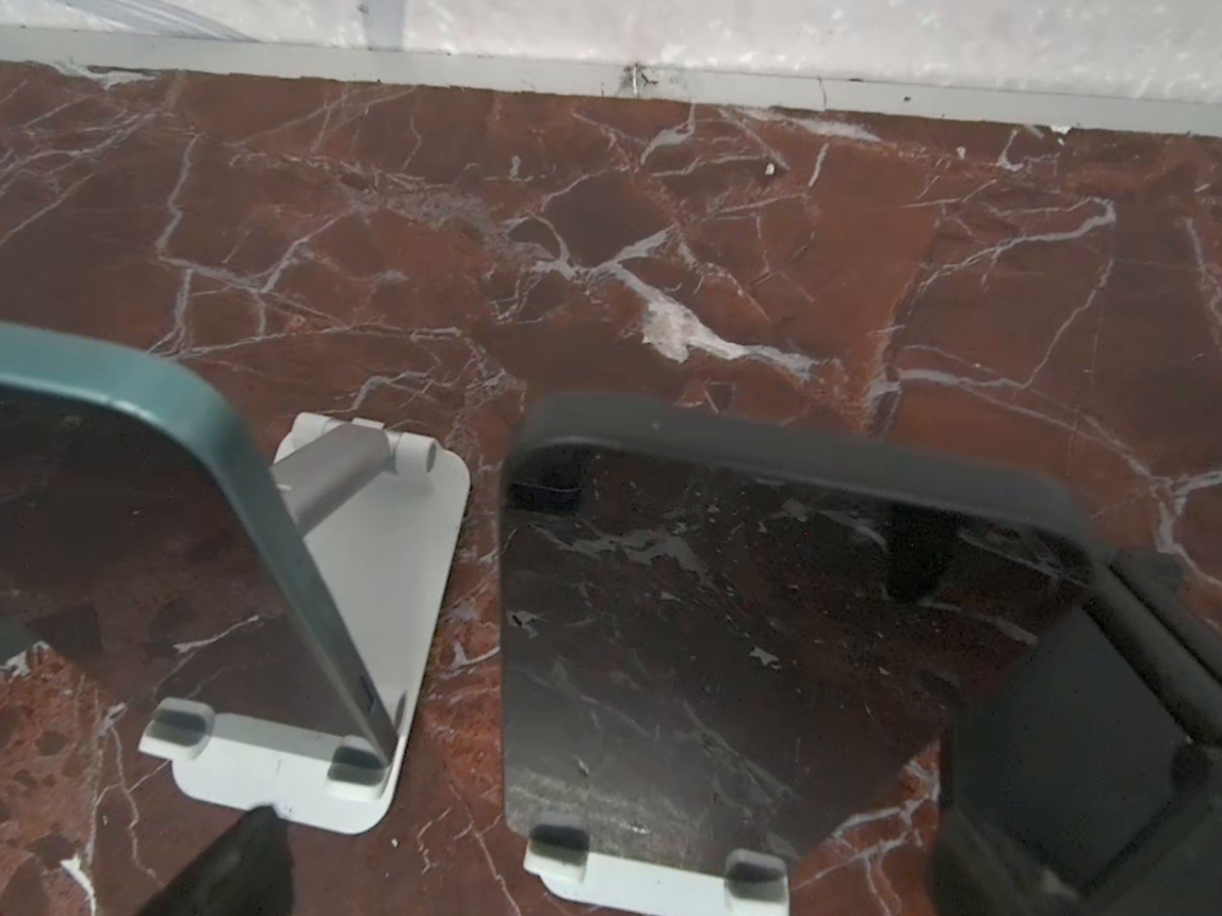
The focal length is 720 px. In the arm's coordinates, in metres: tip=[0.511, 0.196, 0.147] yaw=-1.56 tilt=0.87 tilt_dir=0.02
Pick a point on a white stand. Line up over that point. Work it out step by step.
White stand: pixel (738, 898)
Spot straight below the gripper: (612, 812)
Gap right in the picture ≈ 0.032 m
Gap up in the picture ≈ -0.019 m
Picture right, in the arm's axes = (cos(yaw), sin(yaw)) = (cos(-1.56), sin(-1.56)) = (0.011, -1.000)
Picture up, in the arm's axes = (-sin(yaw), cos(yaw)) = (1.000, 0.011)
Move = gap right · picture right + gap up · picture up = 0.032 · (0.011, -1.000) + (-0.019) · (1.000, 0.011) = (-0.019, -0.032) m
Target = tip + move = (0.511, 0.196) + (-0.019, -0.032) = (0.492, 0.164) m
Length of the move = √((-0.019)² + (-0.032)²) = 0.037 m
Lined up before the move (within 0.02 m)? 0.037 ≥ 0.02, so no
